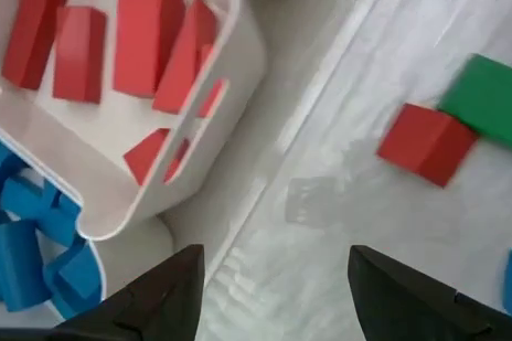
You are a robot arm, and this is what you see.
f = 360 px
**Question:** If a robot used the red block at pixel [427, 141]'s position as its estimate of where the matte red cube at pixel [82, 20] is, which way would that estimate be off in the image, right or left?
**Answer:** right

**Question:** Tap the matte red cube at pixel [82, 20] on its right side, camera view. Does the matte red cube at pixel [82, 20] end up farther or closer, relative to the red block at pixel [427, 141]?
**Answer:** farther

